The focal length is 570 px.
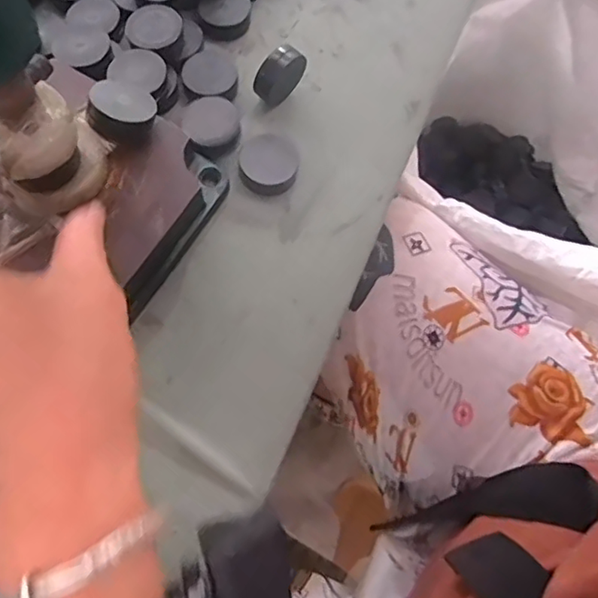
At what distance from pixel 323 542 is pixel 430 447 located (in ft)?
1.96

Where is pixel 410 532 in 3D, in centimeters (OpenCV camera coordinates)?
(7.0, 14.7, 38.5)

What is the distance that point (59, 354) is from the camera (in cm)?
17.4

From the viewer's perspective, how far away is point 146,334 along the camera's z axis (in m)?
0.28

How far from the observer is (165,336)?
0.918ft

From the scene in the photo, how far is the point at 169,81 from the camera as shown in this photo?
0.32 m

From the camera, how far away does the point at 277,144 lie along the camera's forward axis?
0.32m

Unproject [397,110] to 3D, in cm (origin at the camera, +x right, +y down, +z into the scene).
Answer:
(6.0, -11.4, 34.1)

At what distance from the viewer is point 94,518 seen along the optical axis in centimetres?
17.2

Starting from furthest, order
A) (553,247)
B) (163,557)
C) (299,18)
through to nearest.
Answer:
(553,247)
(299,18)
(163,557)

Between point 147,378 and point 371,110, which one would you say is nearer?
point 147,378

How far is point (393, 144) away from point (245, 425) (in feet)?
0.59

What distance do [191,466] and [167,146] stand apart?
0.16 m

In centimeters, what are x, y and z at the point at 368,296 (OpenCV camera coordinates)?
(4.4, -0.2, 36.8)

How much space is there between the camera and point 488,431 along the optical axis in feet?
1.19

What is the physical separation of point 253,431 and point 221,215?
0.11 metres

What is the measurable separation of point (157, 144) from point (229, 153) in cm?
4.6

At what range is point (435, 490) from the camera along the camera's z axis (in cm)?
38.5

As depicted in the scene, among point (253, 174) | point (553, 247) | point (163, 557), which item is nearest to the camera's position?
point (163, 557)

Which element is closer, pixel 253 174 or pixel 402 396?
pixel 253 174

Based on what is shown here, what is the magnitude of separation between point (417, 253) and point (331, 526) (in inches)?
26.38

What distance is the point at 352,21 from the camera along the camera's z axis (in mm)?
360

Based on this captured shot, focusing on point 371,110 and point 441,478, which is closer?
point 371,110
